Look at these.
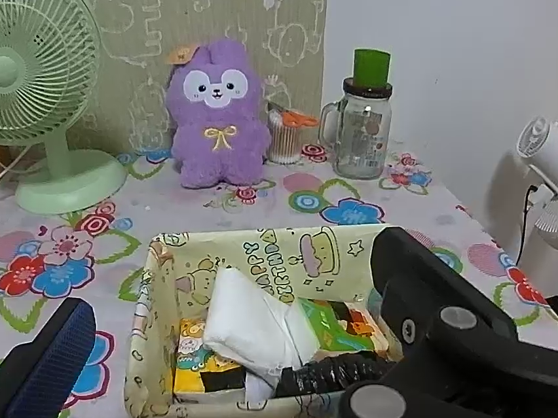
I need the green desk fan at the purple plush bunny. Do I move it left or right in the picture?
right
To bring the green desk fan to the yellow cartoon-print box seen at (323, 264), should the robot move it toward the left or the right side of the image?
right
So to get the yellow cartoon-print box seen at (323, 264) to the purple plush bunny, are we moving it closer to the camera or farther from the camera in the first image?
farther
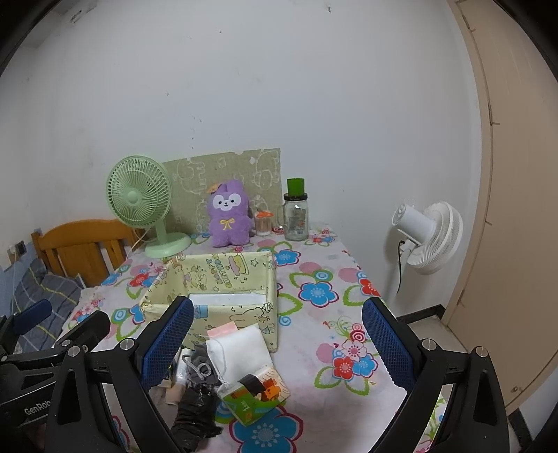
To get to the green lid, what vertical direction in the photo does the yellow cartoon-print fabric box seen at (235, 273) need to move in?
up
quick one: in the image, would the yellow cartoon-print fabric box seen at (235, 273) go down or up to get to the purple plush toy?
up
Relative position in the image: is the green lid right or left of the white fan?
left
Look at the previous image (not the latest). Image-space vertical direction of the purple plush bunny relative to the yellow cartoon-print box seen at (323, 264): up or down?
up
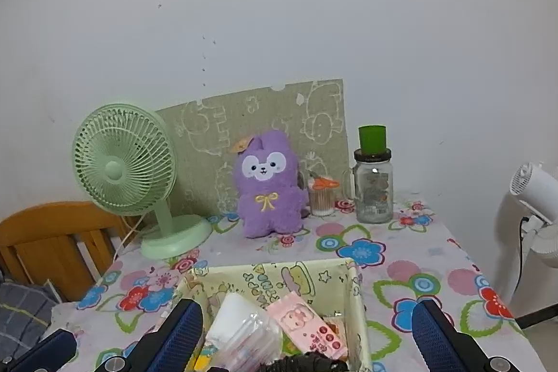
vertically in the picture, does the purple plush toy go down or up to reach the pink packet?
down
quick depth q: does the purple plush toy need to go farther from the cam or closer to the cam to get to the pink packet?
closer
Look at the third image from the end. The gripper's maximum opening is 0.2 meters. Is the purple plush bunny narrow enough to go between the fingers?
yep
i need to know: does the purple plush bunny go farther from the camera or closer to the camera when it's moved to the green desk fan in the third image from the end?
closer
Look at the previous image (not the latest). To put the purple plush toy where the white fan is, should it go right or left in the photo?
right
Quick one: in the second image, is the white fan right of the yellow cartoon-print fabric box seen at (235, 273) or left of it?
right
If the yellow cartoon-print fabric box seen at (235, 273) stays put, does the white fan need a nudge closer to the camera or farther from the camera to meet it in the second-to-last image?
closer
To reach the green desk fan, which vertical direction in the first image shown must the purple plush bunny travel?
up
